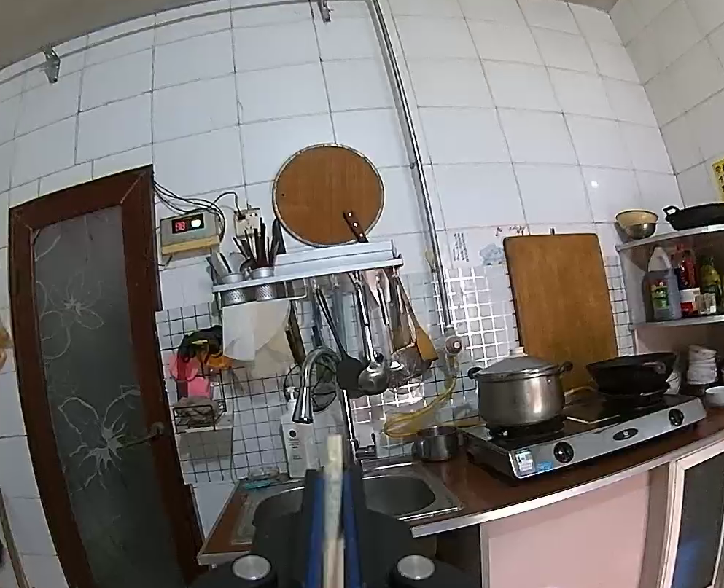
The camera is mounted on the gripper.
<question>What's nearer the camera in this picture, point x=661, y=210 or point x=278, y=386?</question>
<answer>Point x=278, y=386</answer>
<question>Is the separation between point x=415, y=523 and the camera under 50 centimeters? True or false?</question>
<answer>False</answer>
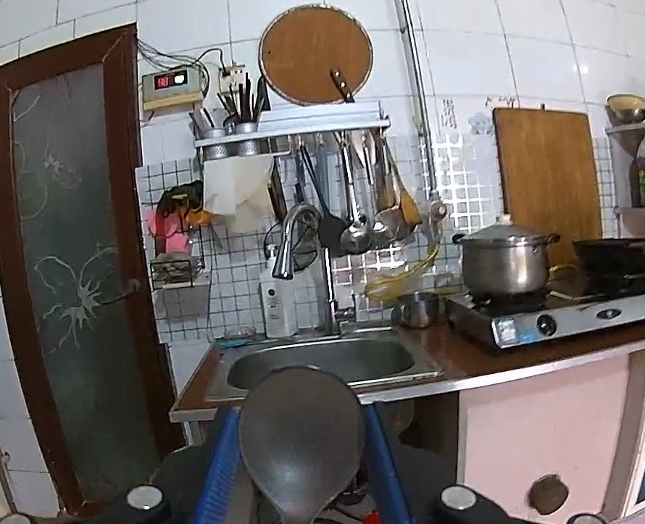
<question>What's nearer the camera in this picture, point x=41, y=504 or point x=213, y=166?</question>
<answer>Point x=213, y=166</answer>
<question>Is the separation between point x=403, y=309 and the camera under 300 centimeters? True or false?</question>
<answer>True</answer>
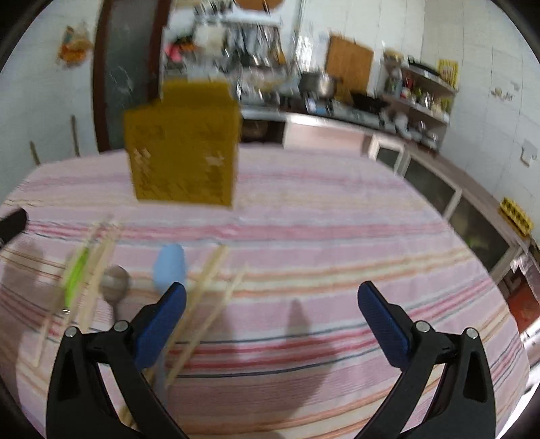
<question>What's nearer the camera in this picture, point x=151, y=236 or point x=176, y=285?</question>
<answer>Point x=176, y=285</answer>
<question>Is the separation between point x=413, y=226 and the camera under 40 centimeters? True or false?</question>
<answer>True</answer>
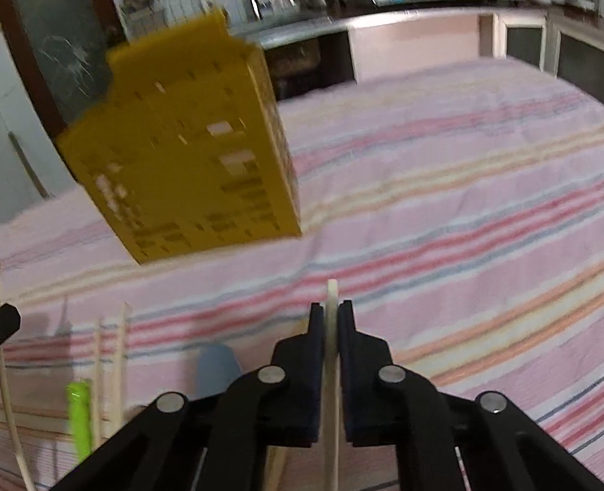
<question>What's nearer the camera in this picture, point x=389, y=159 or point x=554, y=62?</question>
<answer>Point x=389, y=159</answer>
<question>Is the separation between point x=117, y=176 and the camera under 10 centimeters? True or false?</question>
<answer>False</answer>
